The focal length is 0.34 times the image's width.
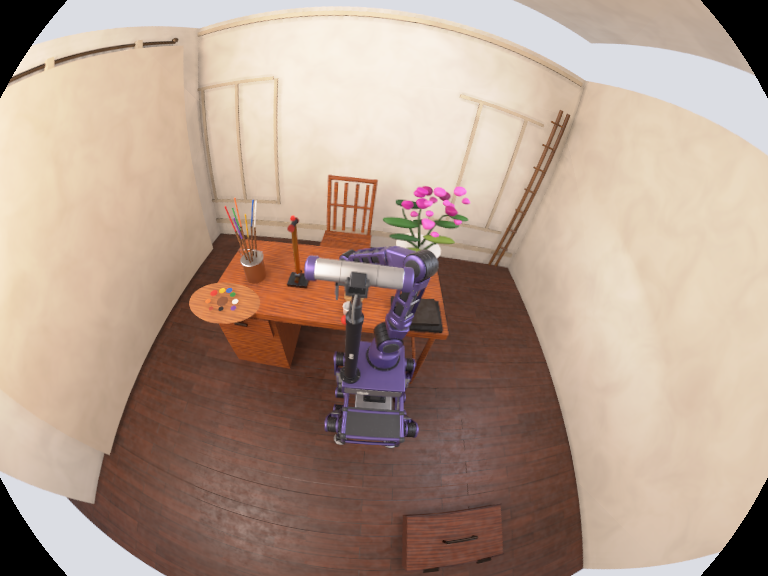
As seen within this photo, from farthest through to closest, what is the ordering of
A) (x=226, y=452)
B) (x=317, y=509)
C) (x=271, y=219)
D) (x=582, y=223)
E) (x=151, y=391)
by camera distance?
1. (x=271, y=219)
2. (x=582, y=223)
3. (x=151, y=391)
4. (x=226, y=452)
5. (x=317, y=509)

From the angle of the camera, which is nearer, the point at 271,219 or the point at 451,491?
the point at 451,491

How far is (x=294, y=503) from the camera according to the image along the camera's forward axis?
119.4 centimetres

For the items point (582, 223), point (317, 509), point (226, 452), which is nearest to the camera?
point (317, 509)

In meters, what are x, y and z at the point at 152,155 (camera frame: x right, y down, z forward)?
(-1.945, -1.114, 1.334)

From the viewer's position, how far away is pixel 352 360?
91.8cm

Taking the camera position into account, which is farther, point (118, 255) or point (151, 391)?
point (151, 391)

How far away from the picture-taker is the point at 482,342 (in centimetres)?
237.4

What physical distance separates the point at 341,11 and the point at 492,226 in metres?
2.873

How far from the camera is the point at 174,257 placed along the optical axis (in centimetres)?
197.1

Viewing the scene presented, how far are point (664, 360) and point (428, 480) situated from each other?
184.7 centimetres

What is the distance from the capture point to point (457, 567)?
93.7 centimetres

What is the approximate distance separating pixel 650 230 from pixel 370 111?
8.512 ft

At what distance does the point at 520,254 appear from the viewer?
3.047m

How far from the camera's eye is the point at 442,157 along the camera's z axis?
236.0cm

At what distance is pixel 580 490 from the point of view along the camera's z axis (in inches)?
49.39

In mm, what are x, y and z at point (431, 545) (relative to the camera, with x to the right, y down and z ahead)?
(291, 1575, 995)

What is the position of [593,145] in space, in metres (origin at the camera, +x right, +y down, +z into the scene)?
(2.020, -1.374, 1.631)

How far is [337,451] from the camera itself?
4.983ft

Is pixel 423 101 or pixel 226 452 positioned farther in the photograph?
pixel 423 101

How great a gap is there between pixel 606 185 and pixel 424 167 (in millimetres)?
1825

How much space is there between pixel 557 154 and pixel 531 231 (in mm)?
1028

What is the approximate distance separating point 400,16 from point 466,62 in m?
0.738
